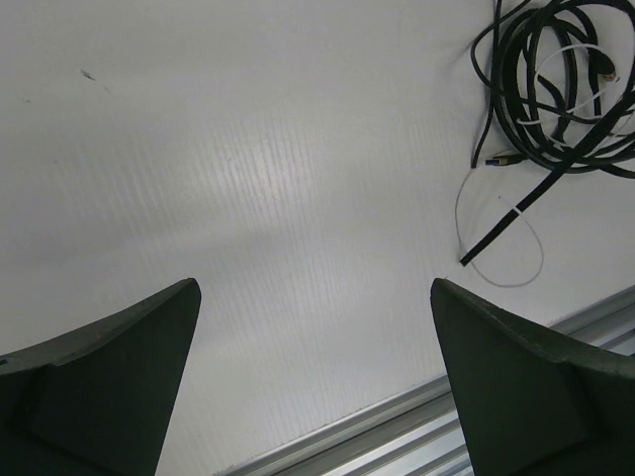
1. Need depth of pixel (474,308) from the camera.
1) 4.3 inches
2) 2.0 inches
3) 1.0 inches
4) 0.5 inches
1
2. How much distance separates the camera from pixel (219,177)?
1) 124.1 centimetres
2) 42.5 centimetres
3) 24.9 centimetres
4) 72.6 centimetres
3
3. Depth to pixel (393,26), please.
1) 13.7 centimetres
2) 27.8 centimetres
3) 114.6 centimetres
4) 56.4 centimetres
2
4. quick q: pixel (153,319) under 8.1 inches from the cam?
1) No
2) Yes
2
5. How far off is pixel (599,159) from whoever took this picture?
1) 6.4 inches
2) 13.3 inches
2
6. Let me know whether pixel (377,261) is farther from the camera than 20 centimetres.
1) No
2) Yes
2
